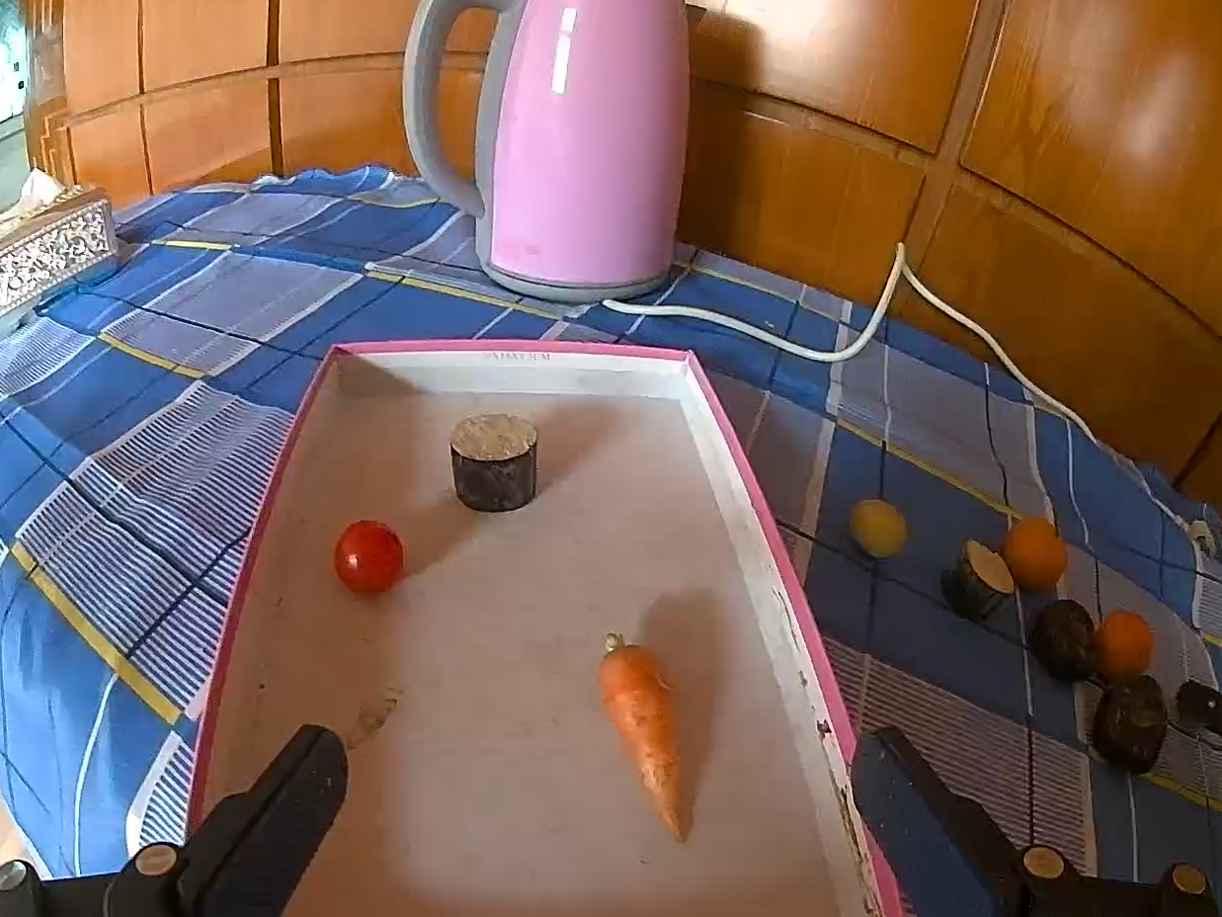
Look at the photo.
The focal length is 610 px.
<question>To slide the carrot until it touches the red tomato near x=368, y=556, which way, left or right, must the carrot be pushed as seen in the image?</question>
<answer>Left</answer>
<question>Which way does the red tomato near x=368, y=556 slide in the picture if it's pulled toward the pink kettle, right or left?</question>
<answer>Right</answer>
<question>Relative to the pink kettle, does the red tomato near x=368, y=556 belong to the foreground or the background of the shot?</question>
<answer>The foreground</answer>
